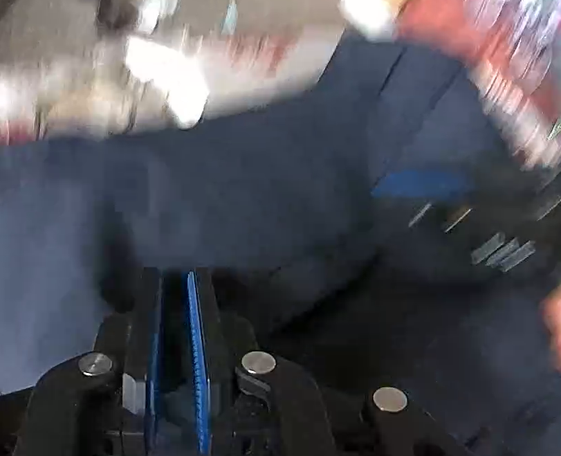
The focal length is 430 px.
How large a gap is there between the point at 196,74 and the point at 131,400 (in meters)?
0.262

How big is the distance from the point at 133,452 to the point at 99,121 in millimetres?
220

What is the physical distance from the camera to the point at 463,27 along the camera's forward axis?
0.864m

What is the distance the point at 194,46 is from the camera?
0.306 meters

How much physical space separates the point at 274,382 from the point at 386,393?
0.022 m

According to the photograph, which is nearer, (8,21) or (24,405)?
(24,405)

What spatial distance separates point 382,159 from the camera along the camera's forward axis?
245 millimetres

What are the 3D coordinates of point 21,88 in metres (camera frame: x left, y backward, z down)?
(0.159, -0.218, -0.085)

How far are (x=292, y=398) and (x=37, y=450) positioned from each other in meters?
0.044

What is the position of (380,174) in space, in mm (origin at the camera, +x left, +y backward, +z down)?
(-58, -238, -29)

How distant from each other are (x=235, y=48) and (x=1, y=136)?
0.191 meters

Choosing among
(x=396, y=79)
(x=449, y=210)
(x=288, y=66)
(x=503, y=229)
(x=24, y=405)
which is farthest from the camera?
(x=288, y=66)

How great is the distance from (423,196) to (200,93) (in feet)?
0.541

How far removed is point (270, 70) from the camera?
30.3 centimetres

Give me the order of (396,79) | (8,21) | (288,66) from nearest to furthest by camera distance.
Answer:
(396,79) < (288,66) < (8,21)

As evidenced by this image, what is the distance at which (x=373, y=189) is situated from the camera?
22.6 centimetres

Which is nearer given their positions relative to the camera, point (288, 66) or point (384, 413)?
point (384, 413)

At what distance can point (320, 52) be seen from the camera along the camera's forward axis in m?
0.331

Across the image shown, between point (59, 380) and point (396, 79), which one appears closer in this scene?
point (59, 380)

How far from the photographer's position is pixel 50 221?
0.408 feet

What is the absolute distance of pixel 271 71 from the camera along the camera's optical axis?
11.91 inches

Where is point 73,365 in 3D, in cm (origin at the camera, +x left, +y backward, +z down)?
(3.9, -7.4, 2.8)

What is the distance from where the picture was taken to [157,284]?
106 millimetres
